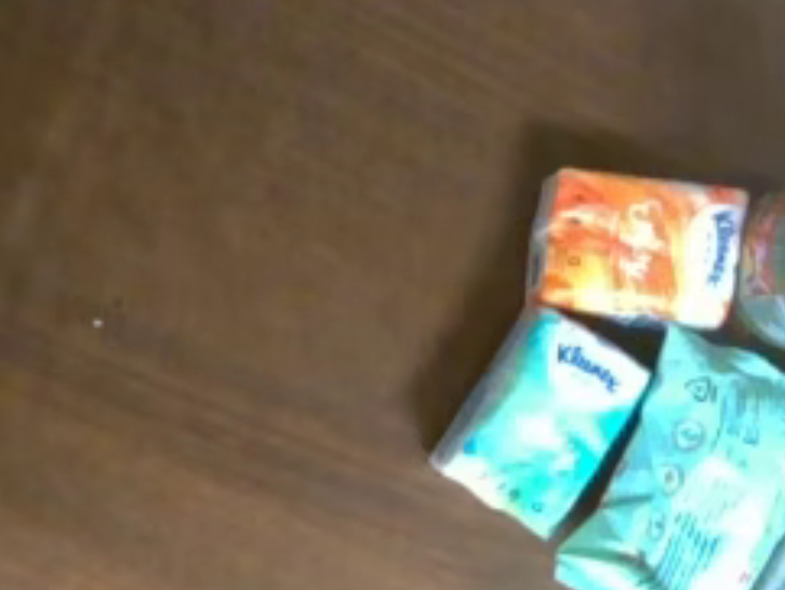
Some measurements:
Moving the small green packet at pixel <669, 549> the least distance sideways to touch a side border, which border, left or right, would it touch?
Right.

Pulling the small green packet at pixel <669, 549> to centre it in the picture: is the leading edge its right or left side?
Left.

